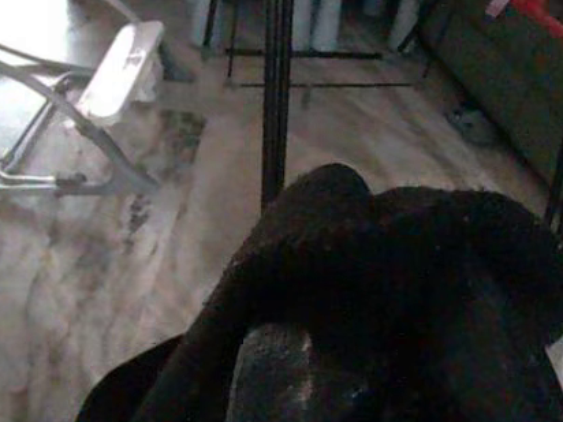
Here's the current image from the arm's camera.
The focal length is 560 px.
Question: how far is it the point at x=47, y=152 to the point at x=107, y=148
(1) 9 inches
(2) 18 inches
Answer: (1)

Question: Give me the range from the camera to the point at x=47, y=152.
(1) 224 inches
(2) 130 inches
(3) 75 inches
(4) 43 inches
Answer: (4)

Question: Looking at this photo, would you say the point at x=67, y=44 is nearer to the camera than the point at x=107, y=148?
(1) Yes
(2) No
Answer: (2)

